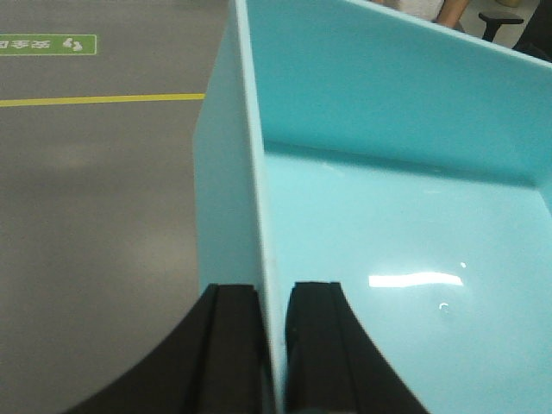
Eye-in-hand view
Prompt: i need the depth for the surface at column 473, row 304
Answer in m. Digits only.
Response: 0.265

Prompt: Depth to the bin near column 388, row 216, please. Answer in m. Digits only.
Response: 0.265

Prompt: How far does the camera sit from the surface at column 534, row 197? Answer in m. Digits only.
Response: 0.340

Prompt: I need to know: is the surface at column 47, row 241 nearer the camera than the surface at column 420, row 46 is? Return a boolean.
Response: False

